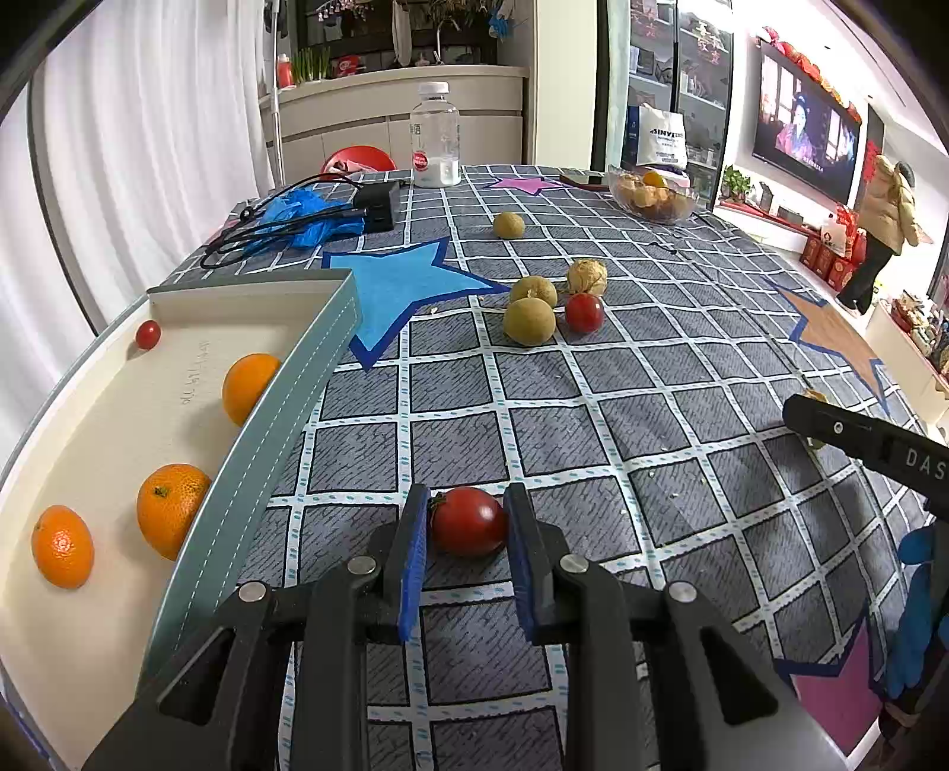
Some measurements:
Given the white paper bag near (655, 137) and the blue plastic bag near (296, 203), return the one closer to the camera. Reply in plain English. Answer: Comparing how far the white paper bag near (655, 137) and the blue plastic bag near (296, 203) are from the camera, the nearer is the blue plastic bag.
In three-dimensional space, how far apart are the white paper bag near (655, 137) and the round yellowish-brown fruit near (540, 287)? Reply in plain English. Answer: The straight-line distance between the white paper bag near (655, 137) and the round yellowish-brown fruit near (540, 287) is 68.8 inches.
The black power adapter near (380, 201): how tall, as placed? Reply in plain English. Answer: The black power adapter near (380, 201) rises 1.5 inches from the table.
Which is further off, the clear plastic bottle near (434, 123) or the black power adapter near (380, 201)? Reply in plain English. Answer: Out of the clear plastic bottle near (434, 123) and the black power adapter near (380, 201), the one further from the camera is the clear plastic bottle.
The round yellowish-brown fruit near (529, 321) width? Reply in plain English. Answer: The round yellowish-brown fruit near (529, 321) is roughly 1.1 inches across.
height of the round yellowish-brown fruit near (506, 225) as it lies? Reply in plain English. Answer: In this pose, the height of the round yellowish-brown fruit near (506, 225) is 0.8 inches.
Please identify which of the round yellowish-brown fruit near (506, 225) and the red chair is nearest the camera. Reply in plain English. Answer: From the camera's viewpoint, the closer of the round yellowish-brown fruit near (506, 225) and the red chair is the round yellowish-brown fruit.
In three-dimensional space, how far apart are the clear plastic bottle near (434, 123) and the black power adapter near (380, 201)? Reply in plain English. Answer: Going straight from the clear plastic bottle near (434, 123) to the black power adapter near (380, 201) covers 8.0 inches.
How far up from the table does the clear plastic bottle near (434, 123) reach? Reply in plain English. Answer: As it sits, the clear plastic bottle near (434, 123) is 5.5 inches tall.
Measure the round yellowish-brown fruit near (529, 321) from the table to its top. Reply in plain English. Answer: The round yellowish-brown fruit near (529, 321) stands 0.9 inches high.
